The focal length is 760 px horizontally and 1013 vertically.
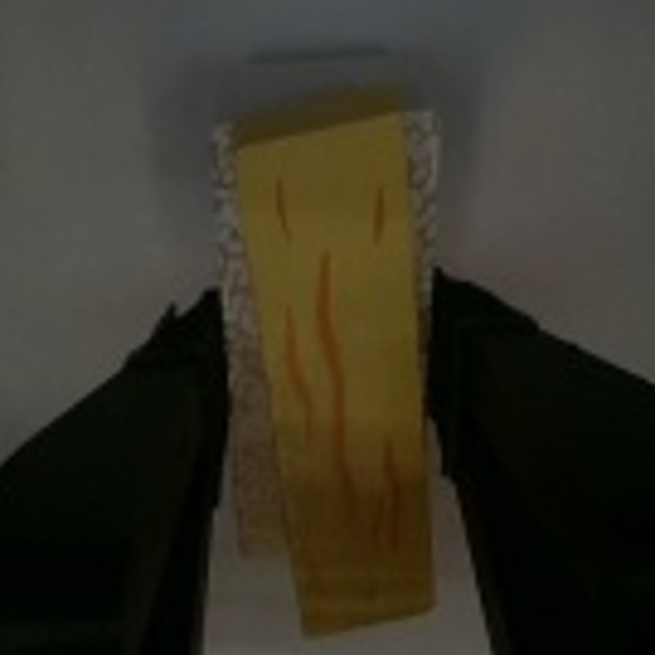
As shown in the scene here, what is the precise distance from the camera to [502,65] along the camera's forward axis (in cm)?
15.4

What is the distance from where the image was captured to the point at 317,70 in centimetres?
15.3

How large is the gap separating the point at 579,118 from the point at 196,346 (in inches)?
3.57

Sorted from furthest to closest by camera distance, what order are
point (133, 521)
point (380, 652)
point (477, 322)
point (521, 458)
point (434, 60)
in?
point (380, 652) → point (434, 60) → point (477, 322) → point (521, 458) → point (133, 521)

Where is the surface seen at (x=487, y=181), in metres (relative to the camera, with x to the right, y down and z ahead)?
(0.034, -0.024, 0.164)

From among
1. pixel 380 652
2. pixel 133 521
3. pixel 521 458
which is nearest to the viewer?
pixel 133 521

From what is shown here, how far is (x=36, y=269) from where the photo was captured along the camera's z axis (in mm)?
173

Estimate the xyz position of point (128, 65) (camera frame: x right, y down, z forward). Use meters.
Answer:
(-0.041, -0.041, 0.154)

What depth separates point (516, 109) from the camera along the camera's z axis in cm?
15.7

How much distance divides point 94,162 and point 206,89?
0.093 feet

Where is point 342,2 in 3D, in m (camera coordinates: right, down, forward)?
(0.003, -0.049, 0.148)

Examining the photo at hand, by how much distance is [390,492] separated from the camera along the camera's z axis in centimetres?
13.4

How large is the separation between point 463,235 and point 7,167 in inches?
3.99

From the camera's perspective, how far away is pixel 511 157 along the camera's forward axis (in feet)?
0.53

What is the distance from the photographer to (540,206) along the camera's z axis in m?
0.17

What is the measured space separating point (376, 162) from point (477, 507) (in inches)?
1.70

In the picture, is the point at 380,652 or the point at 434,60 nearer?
the point at 434,60

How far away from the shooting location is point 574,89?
0.16 metres

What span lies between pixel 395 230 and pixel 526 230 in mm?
61

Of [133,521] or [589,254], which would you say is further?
[589,254]

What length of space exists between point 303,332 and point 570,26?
2.94 inches

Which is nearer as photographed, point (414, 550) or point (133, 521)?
point (133, 521)

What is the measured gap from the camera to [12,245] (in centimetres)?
17.1
